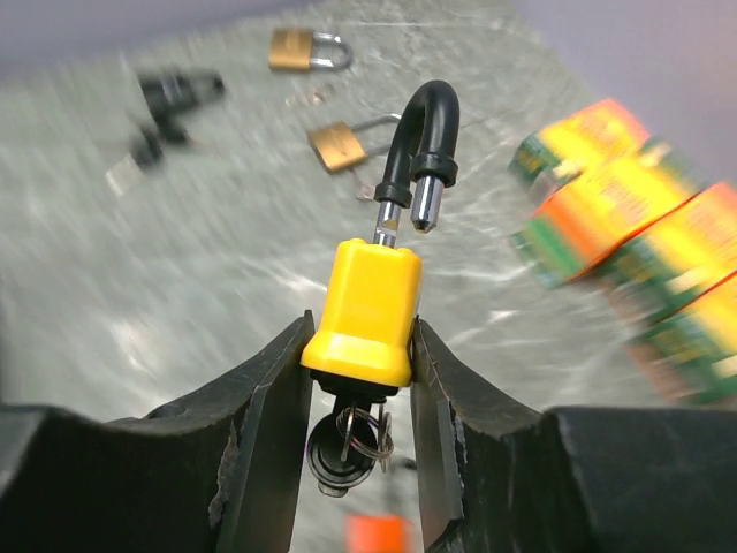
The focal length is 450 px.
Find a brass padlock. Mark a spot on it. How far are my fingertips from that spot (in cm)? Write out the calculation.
Where the fingertips would meet: at (360, 330), depth ≈ 14.9 cm
Brass padlock: at (293, 45), depth ≈ 56.3 cm
Ahead = object depth - fingertip depth = 56.3 - 14.9 = 41.4 cm
Right of the fingertips ≈ -9.9 cm
Down from the fingertips ≈ -30.4 cm
Straight-line distance = sqrt(ahead^2 + right^2 + down^2) = sqrt(41.4^2 + (-9.9)^2 + (-30.4)^2) = 52.3 cm
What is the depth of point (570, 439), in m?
0.03
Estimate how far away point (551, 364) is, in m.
0.41
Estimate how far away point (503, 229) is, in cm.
47.8
